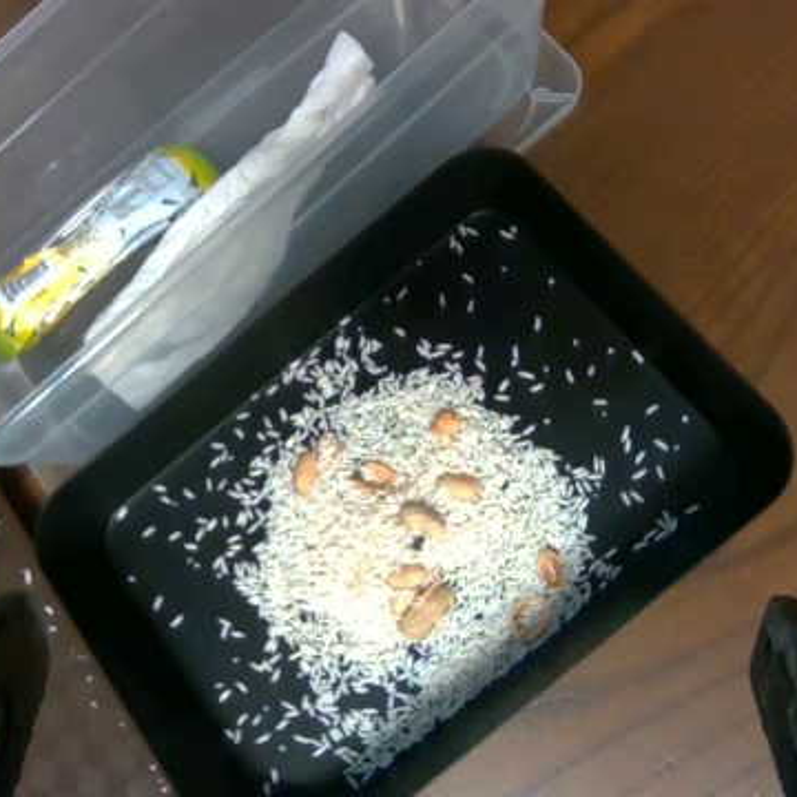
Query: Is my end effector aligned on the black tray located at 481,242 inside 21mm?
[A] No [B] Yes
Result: A
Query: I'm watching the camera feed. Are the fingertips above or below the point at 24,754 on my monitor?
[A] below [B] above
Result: B
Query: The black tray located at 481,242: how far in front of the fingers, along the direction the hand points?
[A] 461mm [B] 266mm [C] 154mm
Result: B
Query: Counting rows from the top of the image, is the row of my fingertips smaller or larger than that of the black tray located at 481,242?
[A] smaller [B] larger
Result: B
